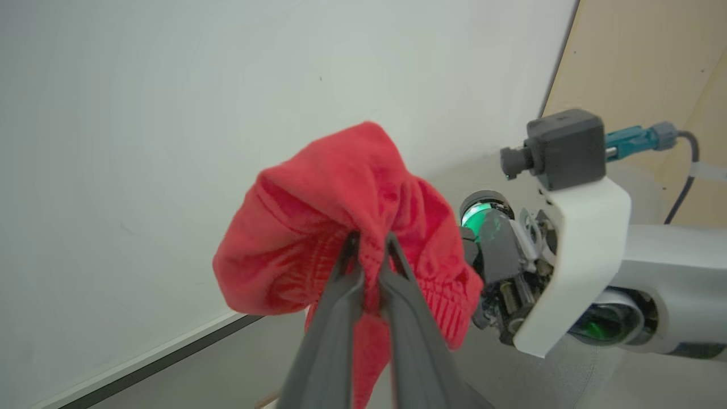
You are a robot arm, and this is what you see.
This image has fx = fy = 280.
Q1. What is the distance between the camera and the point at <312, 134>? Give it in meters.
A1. 0.637m.

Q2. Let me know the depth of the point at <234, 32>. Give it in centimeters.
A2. 45.7cm.

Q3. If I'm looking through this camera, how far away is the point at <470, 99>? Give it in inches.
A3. 39.6in.

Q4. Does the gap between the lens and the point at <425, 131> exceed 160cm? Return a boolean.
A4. False

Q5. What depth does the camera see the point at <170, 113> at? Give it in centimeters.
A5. 44.3cm.

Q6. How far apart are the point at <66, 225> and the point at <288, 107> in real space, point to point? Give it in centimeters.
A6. 42.3cm.

